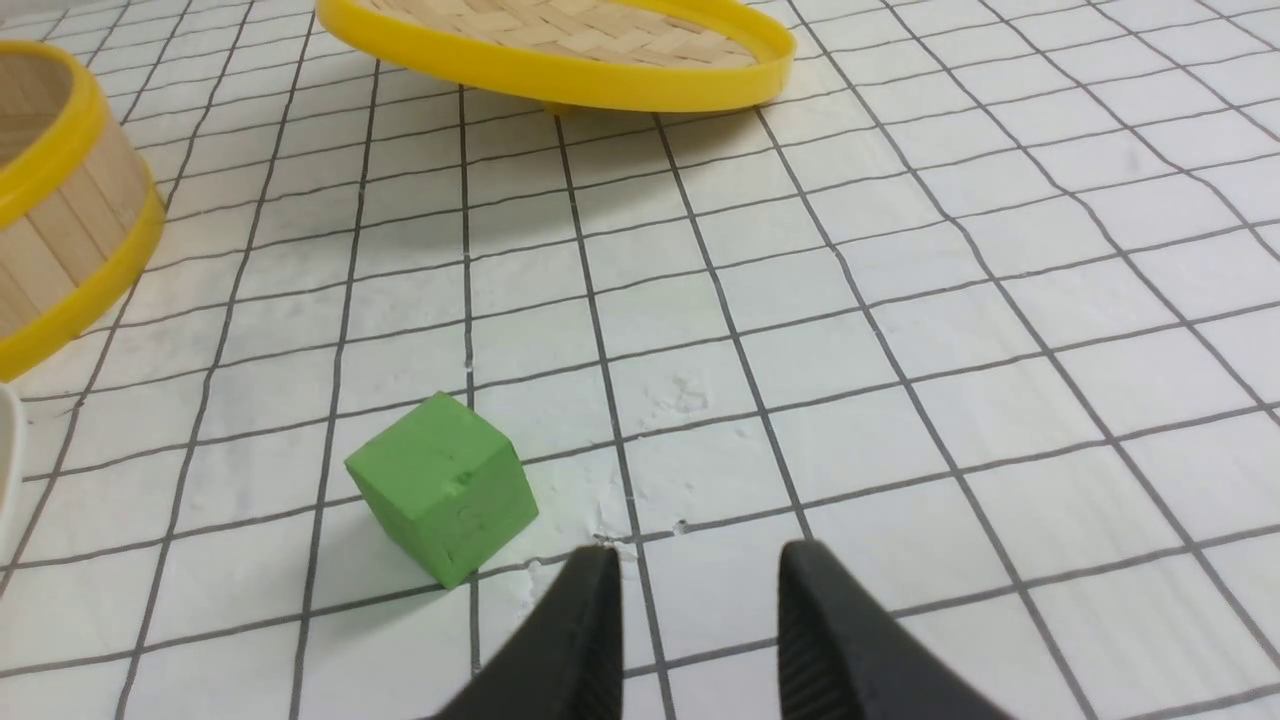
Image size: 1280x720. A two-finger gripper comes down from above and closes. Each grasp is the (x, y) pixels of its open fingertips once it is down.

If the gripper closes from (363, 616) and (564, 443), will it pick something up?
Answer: Yes

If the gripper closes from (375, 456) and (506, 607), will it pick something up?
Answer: Yes

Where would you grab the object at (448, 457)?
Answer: [[363, 559], [524, 454]]

